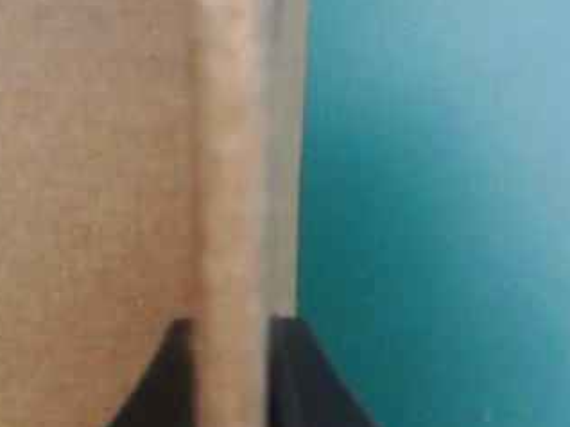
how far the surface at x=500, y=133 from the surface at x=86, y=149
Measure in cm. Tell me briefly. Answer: Roughly 19.2 centimetres.
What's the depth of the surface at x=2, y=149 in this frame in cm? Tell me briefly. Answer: Maybe 16.4 centimetres.
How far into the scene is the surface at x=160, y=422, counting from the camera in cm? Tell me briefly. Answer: 9.1 centimetres or so.
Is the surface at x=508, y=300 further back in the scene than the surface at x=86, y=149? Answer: Yes
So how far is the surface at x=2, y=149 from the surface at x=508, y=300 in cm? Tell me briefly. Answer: Close to 20.4 centimetres.
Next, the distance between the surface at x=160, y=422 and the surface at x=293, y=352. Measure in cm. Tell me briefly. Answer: 2.2 centimetres
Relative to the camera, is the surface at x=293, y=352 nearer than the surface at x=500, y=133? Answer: Yes
